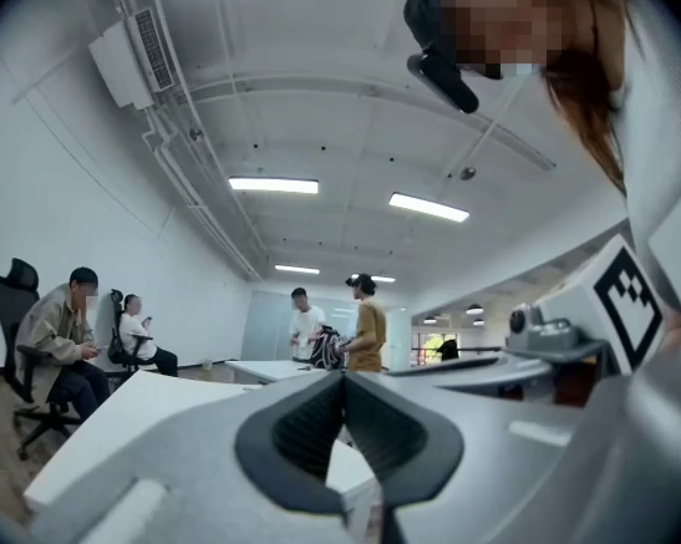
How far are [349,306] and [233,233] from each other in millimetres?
3534

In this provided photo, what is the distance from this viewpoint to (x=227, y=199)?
2981 mm

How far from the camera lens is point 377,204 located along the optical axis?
341.7cm

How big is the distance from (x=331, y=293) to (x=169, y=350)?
4085 mm

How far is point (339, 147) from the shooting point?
2.37m

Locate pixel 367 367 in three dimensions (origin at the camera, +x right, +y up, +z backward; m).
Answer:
(0.211, -0.728, -1.320)

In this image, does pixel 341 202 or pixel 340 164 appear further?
pixel 341 202

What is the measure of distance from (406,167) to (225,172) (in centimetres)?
292.1

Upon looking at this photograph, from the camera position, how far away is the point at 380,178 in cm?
283.1

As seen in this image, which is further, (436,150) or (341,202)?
(341,202)

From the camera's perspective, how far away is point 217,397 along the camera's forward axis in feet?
1.72

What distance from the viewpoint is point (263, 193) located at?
130.66 inches

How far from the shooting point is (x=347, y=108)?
6.067 ft

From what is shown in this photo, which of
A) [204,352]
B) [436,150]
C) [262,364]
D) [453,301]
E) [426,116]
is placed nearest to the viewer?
[262,364]

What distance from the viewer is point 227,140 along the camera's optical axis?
2.16 meters

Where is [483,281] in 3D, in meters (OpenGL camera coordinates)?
(2.937, -0.181, -3.336)

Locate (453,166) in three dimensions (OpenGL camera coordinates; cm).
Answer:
(166.4, 156.8, -234.2)

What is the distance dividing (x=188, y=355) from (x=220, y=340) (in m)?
1.13

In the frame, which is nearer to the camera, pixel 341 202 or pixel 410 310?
pixel 341 202

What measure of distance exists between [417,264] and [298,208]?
3663mm

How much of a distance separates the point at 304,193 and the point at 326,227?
3.656 feet

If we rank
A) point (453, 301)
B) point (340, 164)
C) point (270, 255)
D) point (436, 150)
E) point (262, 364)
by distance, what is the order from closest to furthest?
point (262, 364) → point (436, 150) → point (340, 164) → point (453, 301) → point (270, 255)

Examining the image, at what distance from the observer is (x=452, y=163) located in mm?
2312
